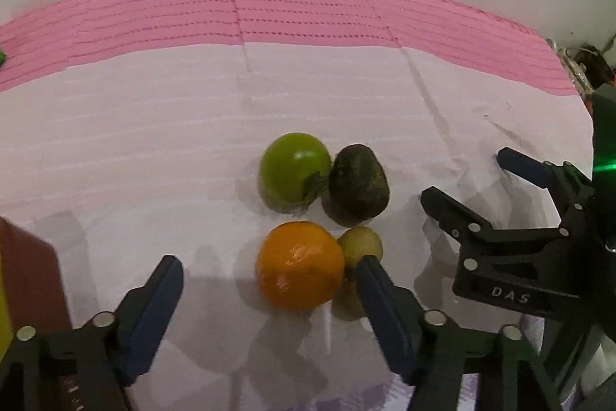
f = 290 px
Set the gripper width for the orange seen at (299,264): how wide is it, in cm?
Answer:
4
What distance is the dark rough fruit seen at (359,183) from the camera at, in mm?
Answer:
139
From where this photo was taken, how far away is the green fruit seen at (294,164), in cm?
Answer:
14
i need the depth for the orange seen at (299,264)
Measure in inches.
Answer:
5
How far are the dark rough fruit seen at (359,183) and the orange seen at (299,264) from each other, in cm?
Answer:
5
